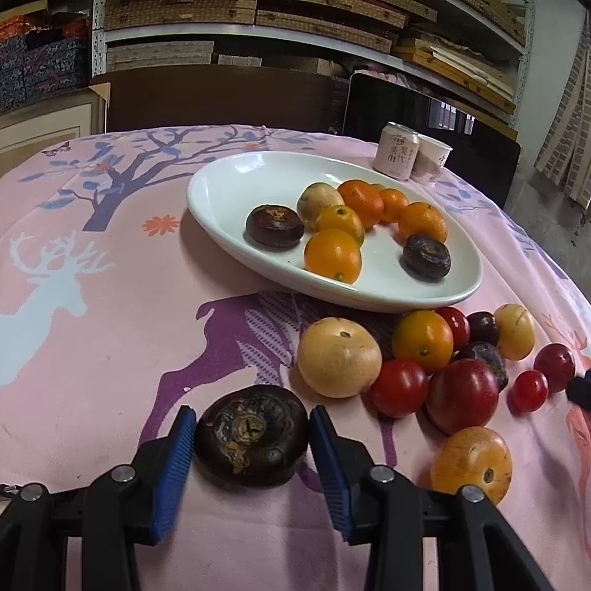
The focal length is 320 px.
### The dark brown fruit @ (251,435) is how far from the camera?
The camera is 111 millimetres from the dark brown fruit @ (251,435).

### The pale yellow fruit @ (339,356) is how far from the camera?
The camera is 132 millimetres from the pale yellow fruit @ (339,356).

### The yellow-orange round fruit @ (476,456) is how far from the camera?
The camera is 101 millimetres from the yellow-orange round fruit @ (476,456).

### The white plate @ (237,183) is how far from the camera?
The camera is 276 millimetres from the white plate @ (237,183).

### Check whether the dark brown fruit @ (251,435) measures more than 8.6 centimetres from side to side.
no

